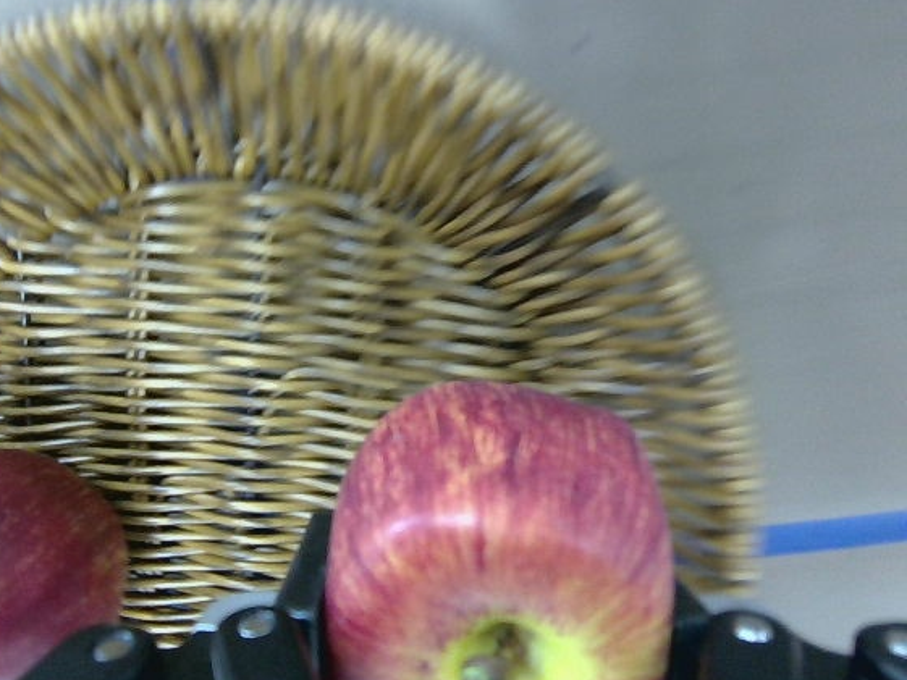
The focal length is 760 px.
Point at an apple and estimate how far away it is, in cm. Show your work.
Location: (503, 543)
Endpoints: (330, 540), (670, 540)
Apparent size = 670 - 330 = 340 px
Real size ≈ 5.2 cm
Distance from the camera = focal length · real size / apparent size = 760 · 5.2 / 340 = 11.6 cm
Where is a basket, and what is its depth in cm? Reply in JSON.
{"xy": [278, 294], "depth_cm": 20.2}
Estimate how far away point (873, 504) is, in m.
0.22
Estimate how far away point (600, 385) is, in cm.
19.8
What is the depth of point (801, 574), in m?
0.23
